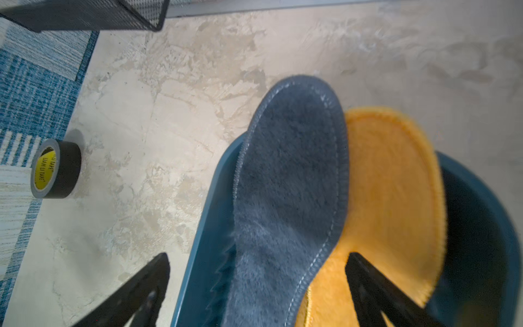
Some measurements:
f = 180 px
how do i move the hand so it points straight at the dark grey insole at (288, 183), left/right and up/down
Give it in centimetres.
For a straight-on approach to the dark grey insole at (288, 183), shift the end effector 2.0 cm right and 2.1 cm up.
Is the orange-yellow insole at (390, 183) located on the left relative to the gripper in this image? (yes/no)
No.
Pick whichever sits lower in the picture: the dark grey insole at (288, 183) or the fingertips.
In the picture, the fingertips appear lower than the dark grey insole at (288, 183).
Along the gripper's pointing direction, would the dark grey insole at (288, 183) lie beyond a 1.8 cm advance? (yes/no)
Yes.
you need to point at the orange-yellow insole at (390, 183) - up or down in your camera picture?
As shown by the wrist cam, the gripper reaches the orange-yellow insole at (390, 183) in aim by moving up.
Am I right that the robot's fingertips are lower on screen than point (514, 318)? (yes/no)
No.
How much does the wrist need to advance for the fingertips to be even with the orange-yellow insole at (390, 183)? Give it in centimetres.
Along where the gripper points, the separation between its tips and the orange-yellow insole at (390, 183) is 2.3 cm.
